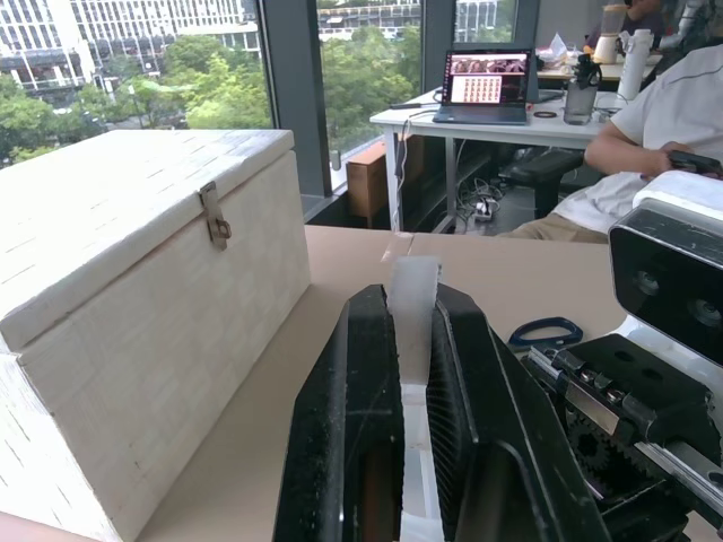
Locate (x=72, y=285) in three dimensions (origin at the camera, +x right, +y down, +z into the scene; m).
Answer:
(-0.141, 0.008, 0.214)

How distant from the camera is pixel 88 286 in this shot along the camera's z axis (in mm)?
221

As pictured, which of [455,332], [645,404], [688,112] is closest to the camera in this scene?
[455,332]

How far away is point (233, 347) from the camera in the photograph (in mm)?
364

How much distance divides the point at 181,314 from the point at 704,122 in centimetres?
109.3

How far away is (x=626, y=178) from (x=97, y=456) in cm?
104.6

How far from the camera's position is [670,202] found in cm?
12.1

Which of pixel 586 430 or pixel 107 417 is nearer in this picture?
pixel 586 430

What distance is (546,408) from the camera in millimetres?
64

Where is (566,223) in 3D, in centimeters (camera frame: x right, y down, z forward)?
(46.4, -10.5, 101.3)

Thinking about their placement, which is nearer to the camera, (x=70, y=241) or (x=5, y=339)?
(x=5, y=339)

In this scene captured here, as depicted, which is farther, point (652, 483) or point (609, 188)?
point (609, 188)

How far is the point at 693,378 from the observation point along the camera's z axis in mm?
130

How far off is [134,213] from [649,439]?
11.16 inches

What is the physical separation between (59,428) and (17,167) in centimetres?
27.8

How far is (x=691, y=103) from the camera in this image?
3.069ft

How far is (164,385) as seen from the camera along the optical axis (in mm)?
285

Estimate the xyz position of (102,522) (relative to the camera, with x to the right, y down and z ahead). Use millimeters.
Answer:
(-155, 152, 261)

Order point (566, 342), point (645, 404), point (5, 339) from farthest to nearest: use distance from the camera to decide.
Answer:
1. point (566, 342)
2. point (5, 339)
3. point (645, 404)

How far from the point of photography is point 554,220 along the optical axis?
3.367 ft

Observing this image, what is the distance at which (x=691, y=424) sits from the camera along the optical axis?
12.3 centimetres

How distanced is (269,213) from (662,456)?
335 mm

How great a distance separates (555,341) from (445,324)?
37.2 centimetres
